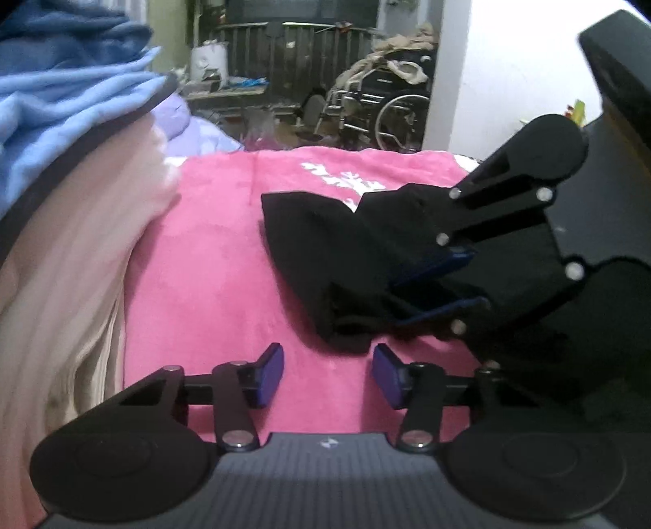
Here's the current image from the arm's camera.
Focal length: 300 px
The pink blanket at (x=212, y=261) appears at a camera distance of 202 millimetres.
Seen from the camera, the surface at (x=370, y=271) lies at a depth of 188 millimetres.
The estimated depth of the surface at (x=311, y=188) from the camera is 298 millimetres.
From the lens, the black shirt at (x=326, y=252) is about 197 millimetres away.
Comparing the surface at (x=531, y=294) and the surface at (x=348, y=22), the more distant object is the surface at (x=348, y=22).
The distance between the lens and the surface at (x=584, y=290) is 77 millimetres.
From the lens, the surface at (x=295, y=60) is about 2309 millimetres away.
